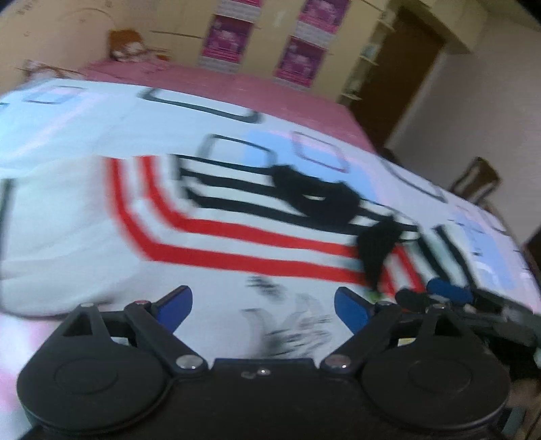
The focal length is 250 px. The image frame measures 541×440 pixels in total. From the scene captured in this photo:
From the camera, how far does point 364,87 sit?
8.372 ft

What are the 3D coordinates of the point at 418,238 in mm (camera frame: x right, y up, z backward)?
(256, -8, -373)

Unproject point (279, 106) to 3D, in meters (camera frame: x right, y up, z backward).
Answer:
(0.066, 0.743, -1.340)

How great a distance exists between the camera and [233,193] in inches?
11.38

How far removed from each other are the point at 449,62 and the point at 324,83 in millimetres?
1901

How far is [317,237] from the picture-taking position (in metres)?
0.288

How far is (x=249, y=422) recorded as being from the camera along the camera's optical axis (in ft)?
0.138

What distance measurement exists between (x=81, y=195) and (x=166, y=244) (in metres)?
0.114

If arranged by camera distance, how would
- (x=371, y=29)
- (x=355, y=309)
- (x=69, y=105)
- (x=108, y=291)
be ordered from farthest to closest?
(x=371, y=29) > (x=69, y=105) > (x=108, y=291) > (x=355, y=309)

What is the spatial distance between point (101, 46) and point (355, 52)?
7.432ft

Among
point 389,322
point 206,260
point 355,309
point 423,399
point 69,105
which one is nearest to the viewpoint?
point 423,399

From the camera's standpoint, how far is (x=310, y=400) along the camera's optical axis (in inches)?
1.88

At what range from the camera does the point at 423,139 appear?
2.603 meters

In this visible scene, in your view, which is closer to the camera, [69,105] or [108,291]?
[108,291]

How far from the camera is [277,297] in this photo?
0.688ft

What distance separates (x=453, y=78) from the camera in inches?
79.37

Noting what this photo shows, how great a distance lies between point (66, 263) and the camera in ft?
0.516

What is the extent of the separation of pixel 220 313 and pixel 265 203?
157 millimetres

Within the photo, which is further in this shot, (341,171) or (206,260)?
(341,171)

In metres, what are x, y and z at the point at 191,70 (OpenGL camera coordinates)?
(-0.565, 1.201, -1.512)

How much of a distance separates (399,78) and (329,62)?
1.149m

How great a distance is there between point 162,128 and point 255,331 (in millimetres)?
328
